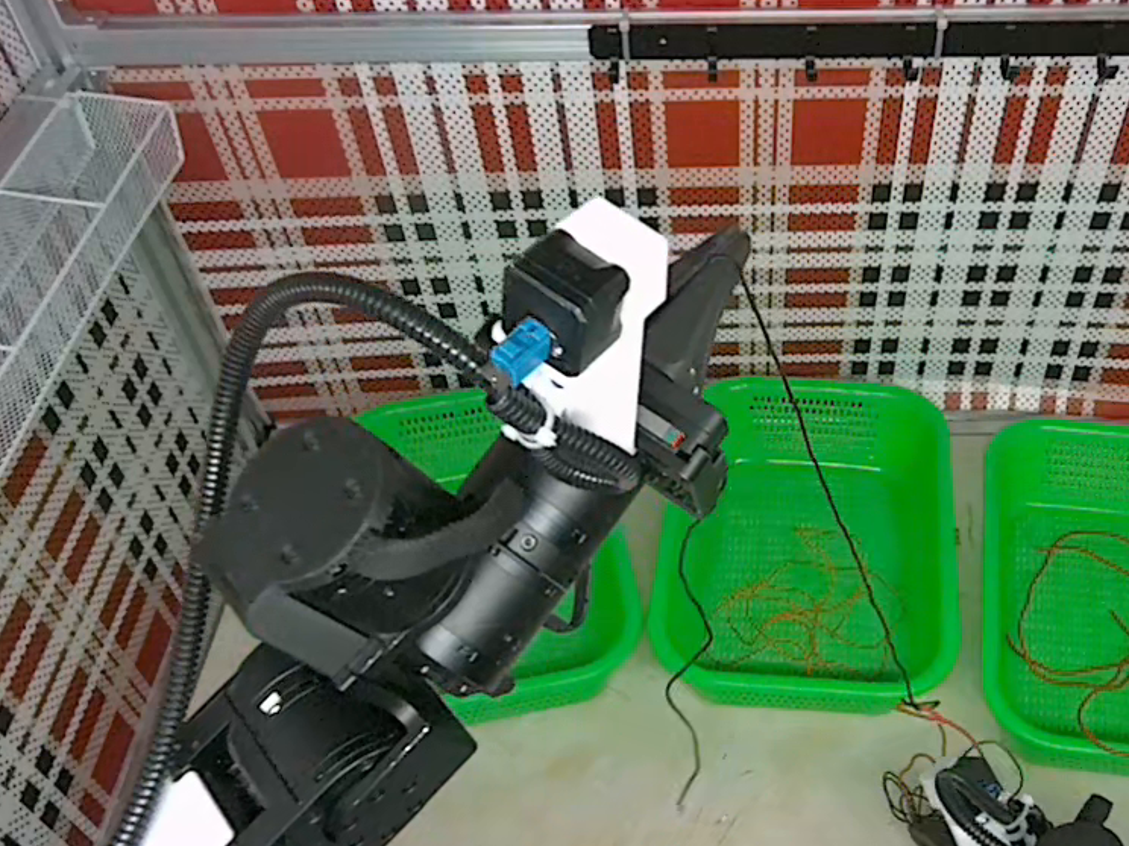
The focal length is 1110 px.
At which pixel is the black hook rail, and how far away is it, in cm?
(715, 46), 89.7 cm
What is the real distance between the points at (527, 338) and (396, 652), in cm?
12.3
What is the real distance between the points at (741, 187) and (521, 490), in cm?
72.8
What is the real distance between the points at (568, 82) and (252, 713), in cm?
72.7
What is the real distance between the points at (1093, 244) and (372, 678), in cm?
95.0
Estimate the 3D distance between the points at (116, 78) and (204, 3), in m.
0.114
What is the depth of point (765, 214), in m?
1.085
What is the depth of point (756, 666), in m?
1.033
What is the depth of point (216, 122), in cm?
98.7
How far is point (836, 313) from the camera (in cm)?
119.3
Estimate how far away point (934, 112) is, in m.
0.995
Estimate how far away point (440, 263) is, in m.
1.116
